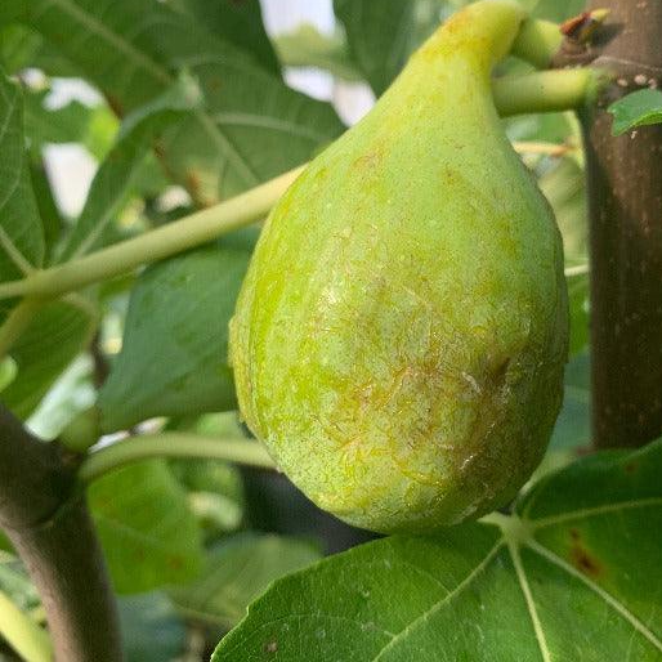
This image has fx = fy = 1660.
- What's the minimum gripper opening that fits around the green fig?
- About 44 mm.
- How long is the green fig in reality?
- About 72 mm.
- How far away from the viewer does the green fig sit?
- About 220 mm.
